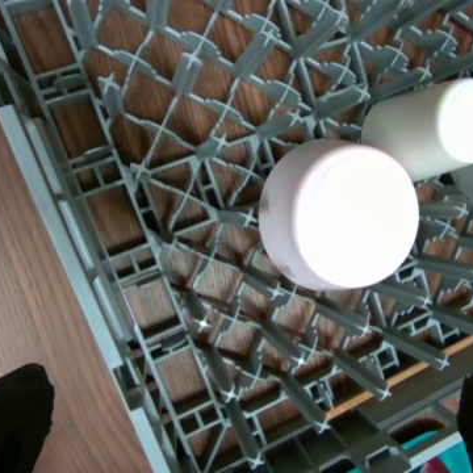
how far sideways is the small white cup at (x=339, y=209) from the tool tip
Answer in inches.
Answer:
Around 2.2 inches right.
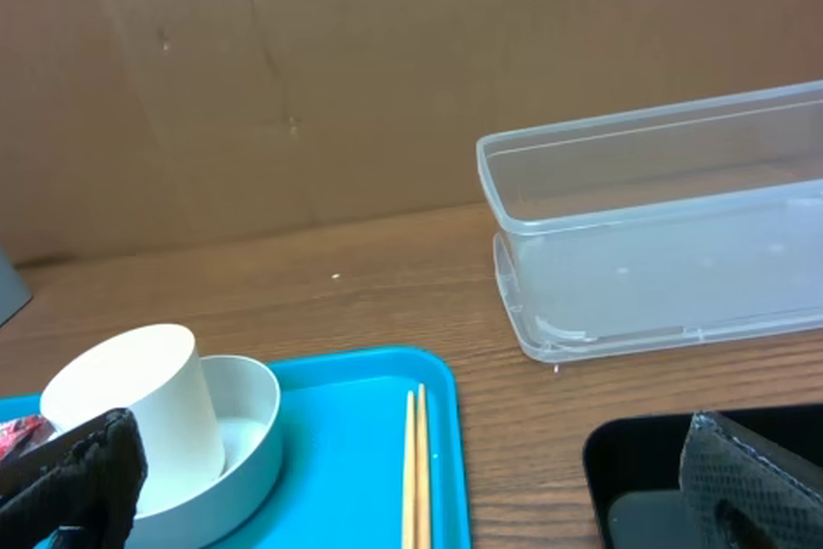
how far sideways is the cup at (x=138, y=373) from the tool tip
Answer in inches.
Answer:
Around 5.6 inches left.
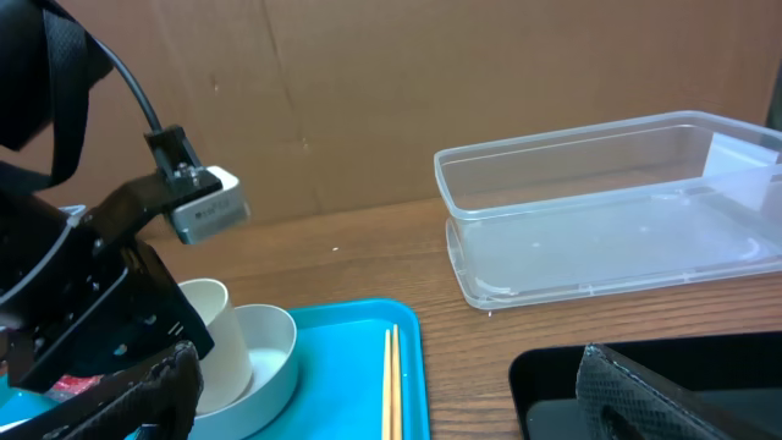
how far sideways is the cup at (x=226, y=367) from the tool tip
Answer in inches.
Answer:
Around 4.6 inches left.
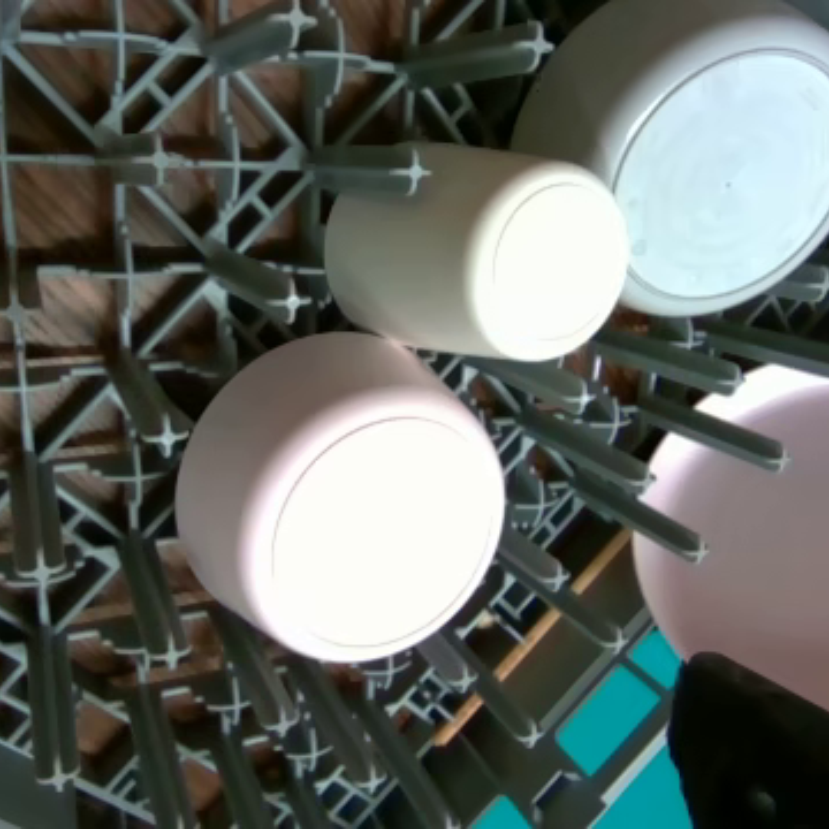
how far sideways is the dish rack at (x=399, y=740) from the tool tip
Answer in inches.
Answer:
Around 1.5 inches right.
